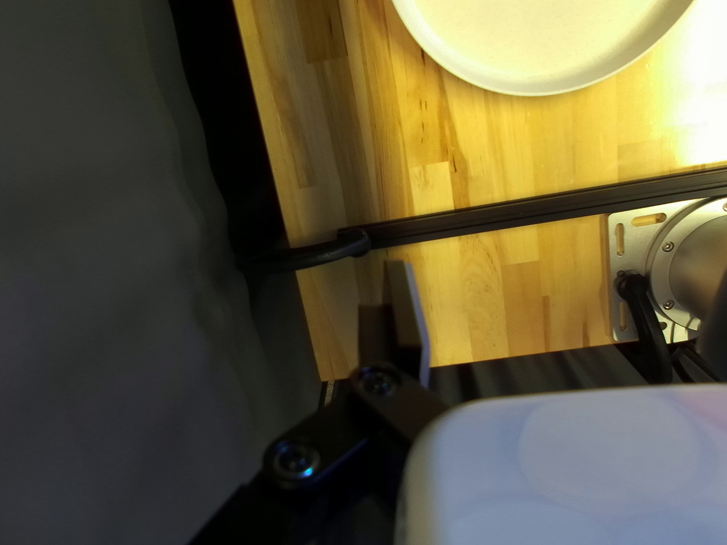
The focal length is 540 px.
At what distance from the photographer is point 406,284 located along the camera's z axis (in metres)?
0.129

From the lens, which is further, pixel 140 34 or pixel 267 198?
pixel 267 198

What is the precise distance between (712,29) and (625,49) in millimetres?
69

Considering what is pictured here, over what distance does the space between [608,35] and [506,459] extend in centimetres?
45.3

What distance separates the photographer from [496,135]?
1.521 feet

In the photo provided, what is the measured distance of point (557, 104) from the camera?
0.454 meters

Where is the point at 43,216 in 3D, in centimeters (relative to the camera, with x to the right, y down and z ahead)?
(-20.1, -3.5, 33.1)

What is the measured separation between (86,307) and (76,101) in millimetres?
149

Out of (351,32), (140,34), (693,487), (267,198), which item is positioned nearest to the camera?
(693,487)

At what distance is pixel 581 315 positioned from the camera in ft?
1.687

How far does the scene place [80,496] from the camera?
0.324m

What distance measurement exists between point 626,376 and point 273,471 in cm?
48.9

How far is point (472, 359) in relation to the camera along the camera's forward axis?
53.3 centimetres

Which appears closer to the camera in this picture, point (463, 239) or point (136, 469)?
point (136, 469)

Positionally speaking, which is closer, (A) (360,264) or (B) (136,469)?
(B) (136,469)

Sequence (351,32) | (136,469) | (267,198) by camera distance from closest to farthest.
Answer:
(136,469)
(351,32)
(267,198)

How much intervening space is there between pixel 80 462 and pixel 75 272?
0.404 feet

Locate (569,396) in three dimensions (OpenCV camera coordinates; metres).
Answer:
(0.030, 0.018, 0.080)

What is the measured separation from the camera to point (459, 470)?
0.229ft

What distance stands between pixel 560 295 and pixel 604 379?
0.085 metres

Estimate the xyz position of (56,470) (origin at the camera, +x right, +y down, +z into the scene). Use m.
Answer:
(-0.182, 0.117, 0.309)

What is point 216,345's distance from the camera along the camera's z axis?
539 millimetres

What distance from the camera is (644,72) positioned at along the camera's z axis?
444 millimetres
